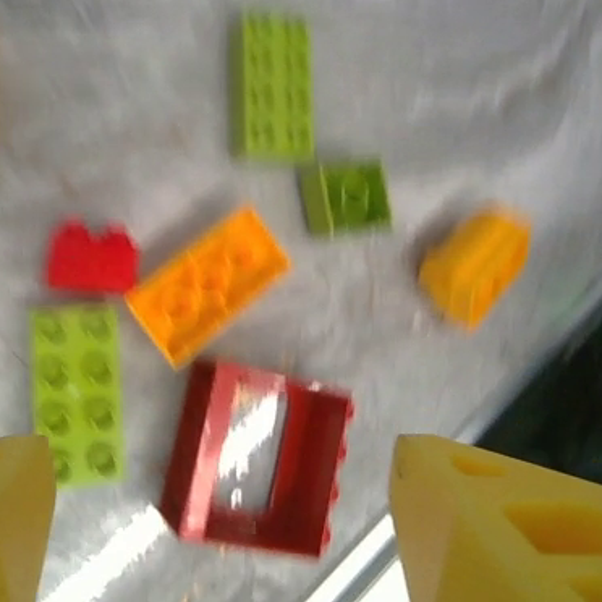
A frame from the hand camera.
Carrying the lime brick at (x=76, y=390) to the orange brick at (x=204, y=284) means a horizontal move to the right in the frame.
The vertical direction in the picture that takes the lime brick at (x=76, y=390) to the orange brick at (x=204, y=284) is up.
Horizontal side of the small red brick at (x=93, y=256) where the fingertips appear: right
